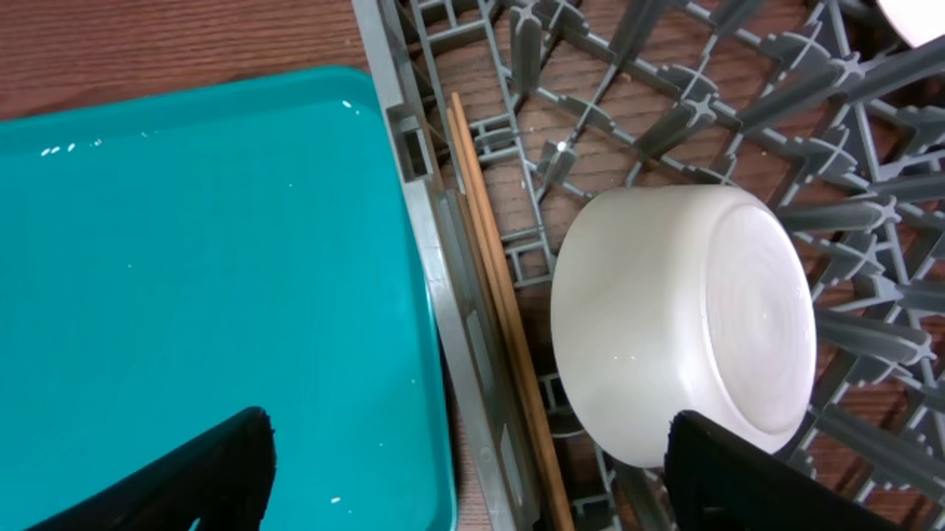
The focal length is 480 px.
- Distance of the grey dish rack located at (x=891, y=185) from the lens? Roughly is fine. Answer in a sentence.
- The grey dish rack sits 229 mm from the camera.
- In the wrist cam, what up/down offset separates the end effector's pointing axis from the grey dish rack? Roughly is fine. Answer in a sentence.
- Viewed through the wrist-mounted camera, the grey dish rack is displaced vertically from the gripper's boresight by 10 mm up.
- How far would my fingertips travel in a straight line to get to the white bowl located at (x=684, y=334)? Roughly is fine. Answer in a sentence.
- Distance from the claw tips to the white bowl located at (x=684, y=334) is estimated at 83 mm.
- what's the side-to-side gap from the fingers to the grey dish rack
Roughly is fine. Answer in a sentence.
- Laterally, the grey dish rack lies away from the gripper tips by 203 mm right.
